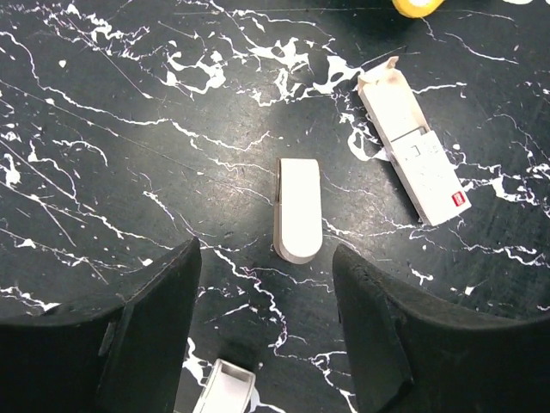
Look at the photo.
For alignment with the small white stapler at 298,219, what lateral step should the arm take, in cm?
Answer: 1.8 cm right or so.
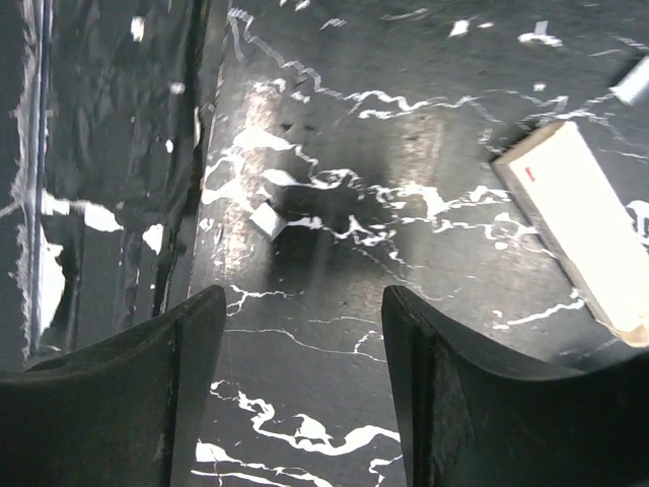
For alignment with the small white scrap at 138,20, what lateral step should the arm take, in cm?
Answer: 7.2 cm left or so.
